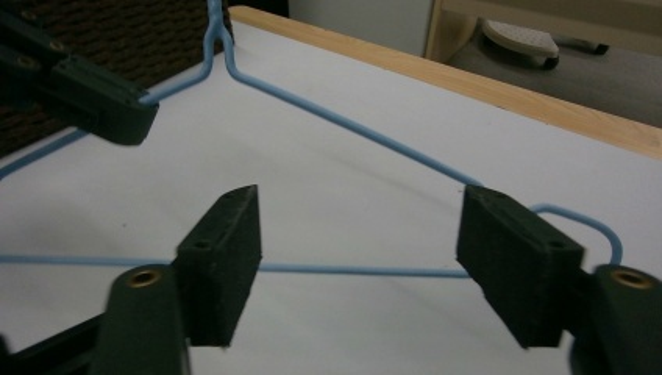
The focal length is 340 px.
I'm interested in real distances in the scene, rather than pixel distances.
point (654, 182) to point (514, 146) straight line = 11 centimetres
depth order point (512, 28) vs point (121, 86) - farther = point (512, 28)
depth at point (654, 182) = 29 centimetres
